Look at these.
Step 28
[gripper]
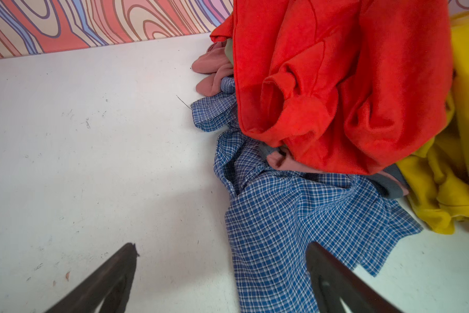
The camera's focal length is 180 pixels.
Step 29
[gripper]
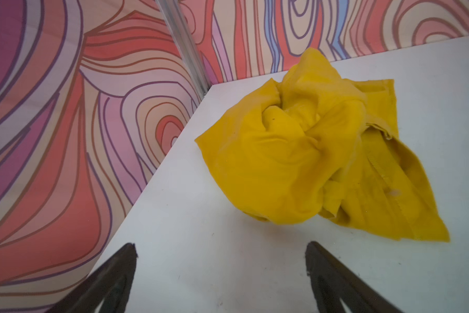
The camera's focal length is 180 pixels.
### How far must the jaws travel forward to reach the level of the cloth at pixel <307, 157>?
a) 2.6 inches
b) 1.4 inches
a) 2.6 inches

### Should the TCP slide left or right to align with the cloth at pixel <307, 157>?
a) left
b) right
b) right

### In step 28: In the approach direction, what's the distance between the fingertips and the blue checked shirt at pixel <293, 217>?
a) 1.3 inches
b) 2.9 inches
b) 2.9 inches

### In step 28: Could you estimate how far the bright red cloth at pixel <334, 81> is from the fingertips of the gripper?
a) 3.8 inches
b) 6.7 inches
b) 6.7 inches

